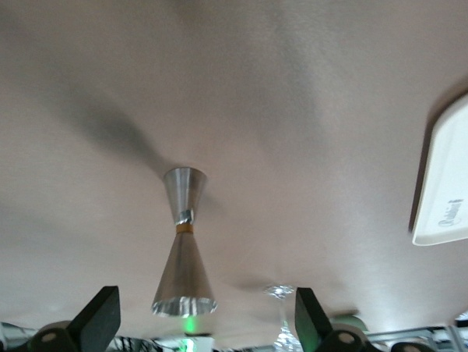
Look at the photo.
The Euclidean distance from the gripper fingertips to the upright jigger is 8 cm.
